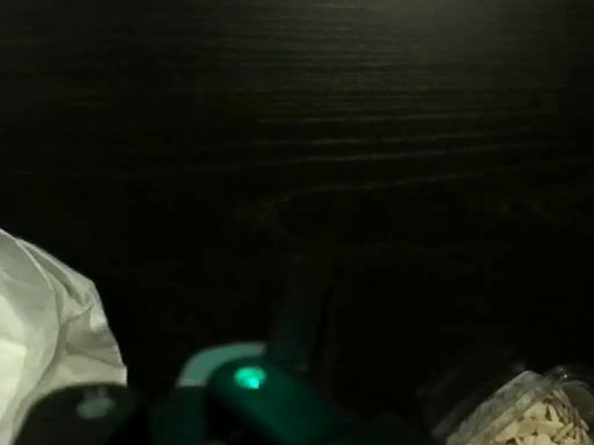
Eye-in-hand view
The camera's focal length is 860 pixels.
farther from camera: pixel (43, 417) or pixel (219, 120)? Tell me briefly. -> Pixel (219, 120), I'd say.
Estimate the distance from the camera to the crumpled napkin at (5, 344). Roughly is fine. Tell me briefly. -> I'd say 533 millimeters.
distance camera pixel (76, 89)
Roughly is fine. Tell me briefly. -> Close to 528 millimeters.
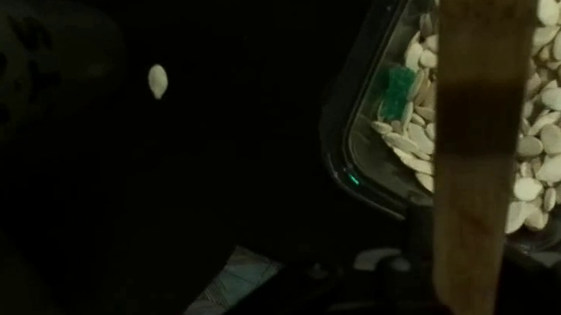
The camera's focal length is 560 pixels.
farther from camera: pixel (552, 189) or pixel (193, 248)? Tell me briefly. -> Pixel (193, 248), I'd say.
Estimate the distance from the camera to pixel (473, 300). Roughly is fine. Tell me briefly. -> I'd say 115 millimeters.
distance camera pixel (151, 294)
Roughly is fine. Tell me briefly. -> Close to 407 millimeters.
